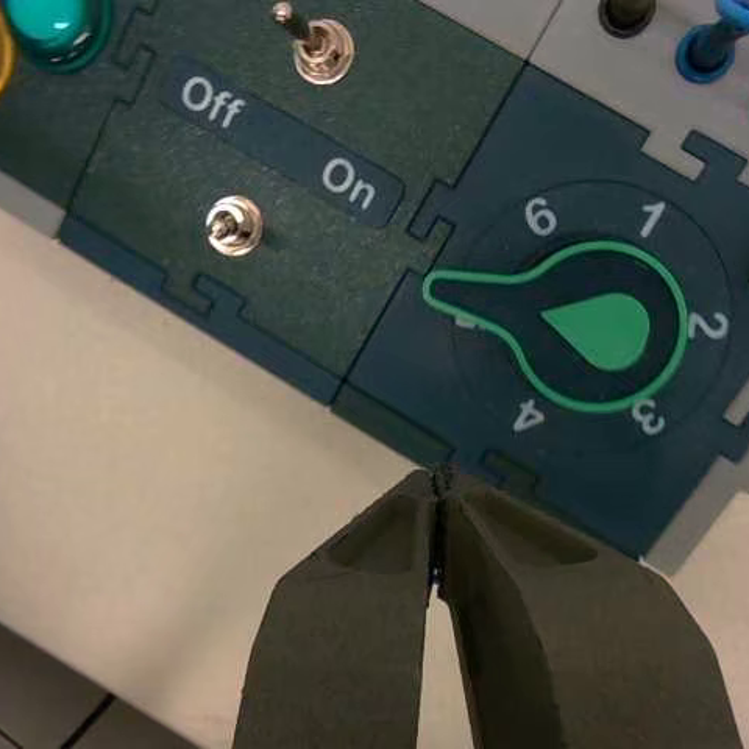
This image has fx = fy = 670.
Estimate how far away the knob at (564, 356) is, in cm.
16.8
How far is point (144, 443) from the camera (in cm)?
30.7
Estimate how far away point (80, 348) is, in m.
0.304
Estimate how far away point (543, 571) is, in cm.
8.7
